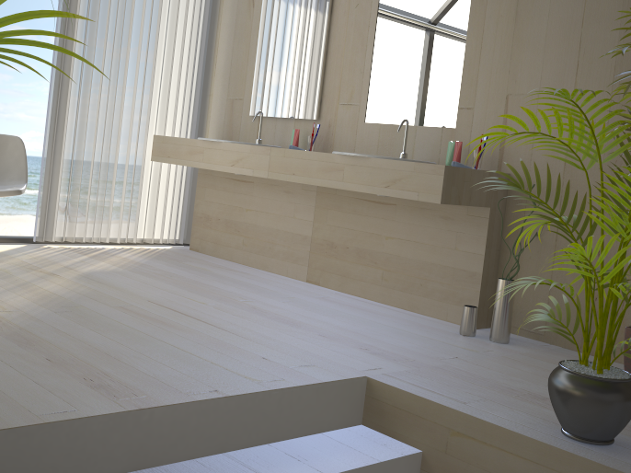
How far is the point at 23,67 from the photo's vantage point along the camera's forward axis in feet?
47.5

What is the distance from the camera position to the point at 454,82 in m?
4.30

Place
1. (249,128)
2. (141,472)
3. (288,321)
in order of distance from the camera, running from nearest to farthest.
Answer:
(141,472) < (288,321) < (249,128)

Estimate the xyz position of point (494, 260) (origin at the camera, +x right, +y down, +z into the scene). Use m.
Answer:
(0.88, 0.12, 4.06)

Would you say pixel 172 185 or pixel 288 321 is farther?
pixel 172 185

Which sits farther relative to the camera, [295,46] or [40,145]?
[40,145]

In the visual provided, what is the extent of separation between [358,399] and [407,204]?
1669mm

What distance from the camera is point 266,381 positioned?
8.78 feet

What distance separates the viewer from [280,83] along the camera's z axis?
17.2 feet

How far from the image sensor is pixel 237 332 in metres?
3.33

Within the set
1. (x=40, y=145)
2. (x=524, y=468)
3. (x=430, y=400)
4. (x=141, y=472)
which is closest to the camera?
(x=141, y=472)

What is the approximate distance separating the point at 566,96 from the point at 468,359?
1.43 metres

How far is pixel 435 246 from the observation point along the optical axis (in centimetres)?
421

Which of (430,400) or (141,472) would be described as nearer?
(141,472)

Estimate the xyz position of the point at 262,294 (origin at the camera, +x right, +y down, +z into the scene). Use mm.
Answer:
(-279, 300, 4305)

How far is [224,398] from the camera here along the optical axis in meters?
2.45

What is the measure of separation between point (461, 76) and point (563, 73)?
0.59 metres

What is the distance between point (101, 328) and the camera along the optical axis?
10.2ft

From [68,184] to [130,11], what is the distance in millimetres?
1197

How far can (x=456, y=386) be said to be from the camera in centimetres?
292

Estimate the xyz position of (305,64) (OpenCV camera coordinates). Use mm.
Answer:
(-61, -1082, 5077)

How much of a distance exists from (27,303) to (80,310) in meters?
0.23

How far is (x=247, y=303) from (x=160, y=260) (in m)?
1.24
